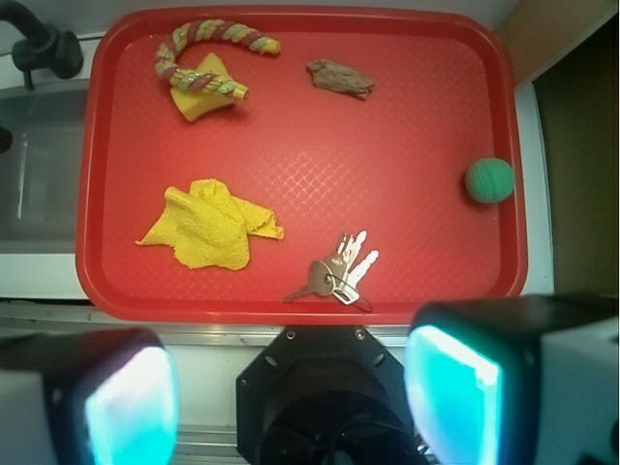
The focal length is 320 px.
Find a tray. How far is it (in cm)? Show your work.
Pixel: (341, 164)
Edge pixels: (82, 166), (519, 166)
Size in the image = 519 - 82 = 437 px
Real size: about 39.9 cm
Distance from the camera = focal length * real size / size in the image = 320 * 39.9 / 437 = 29.2 cm
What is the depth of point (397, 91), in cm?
29.9
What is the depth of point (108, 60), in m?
0.291
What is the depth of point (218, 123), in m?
0.294
